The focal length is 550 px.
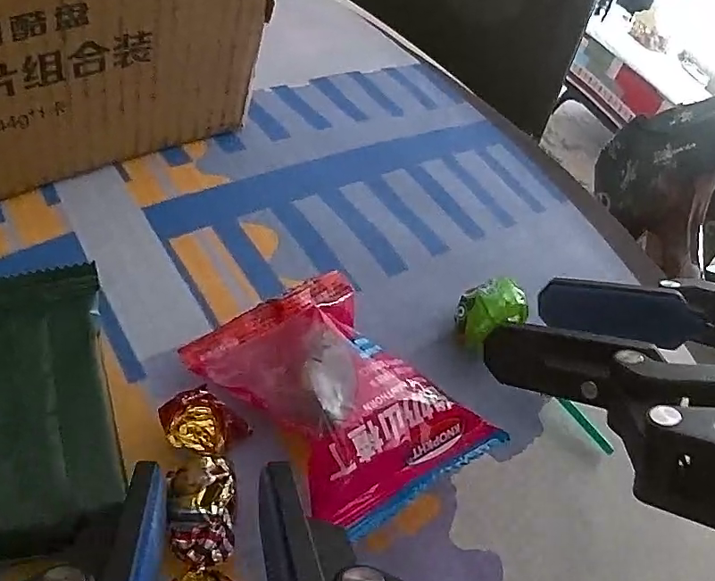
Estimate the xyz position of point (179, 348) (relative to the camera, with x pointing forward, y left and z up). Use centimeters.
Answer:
(15.6, 5.2, -1.7)

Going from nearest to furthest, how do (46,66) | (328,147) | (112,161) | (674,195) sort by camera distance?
(46,66)
(112,161)
(328,147)
(674,195)

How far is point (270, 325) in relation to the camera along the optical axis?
0.148 meters

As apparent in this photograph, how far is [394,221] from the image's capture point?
0.710ft

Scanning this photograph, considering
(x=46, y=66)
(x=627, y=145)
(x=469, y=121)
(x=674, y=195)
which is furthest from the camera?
(x=627, y=145)

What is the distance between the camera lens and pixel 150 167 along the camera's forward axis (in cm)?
19.8

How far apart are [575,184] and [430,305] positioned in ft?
0.450

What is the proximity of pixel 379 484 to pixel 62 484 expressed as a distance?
76 millimetres

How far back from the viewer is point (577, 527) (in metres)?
0.161

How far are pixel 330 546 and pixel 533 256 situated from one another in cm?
17.4

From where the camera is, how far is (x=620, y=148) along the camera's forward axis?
50.2cm

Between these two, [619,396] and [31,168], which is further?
[31,168]

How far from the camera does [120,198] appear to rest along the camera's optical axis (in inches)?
7.28

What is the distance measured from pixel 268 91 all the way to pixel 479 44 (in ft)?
1.482

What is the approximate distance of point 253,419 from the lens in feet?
0.488

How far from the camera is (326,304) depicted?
0.158m

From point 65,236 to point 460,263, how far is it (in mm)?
146

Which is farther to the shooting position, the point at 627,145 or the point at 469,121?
the point at 627,145

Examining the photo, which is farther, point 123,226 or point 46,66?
point 123,226

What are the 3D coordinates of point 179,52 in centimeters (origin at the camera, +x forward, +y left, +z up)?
(16.9, 5.6, 8.3)

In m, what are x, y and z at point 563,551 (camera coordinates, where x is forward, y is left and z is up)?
(0.154, -0.071, -0.079)

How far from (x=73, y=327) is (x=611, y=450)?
0.184 metres

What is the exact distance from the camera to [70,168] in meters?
0.178
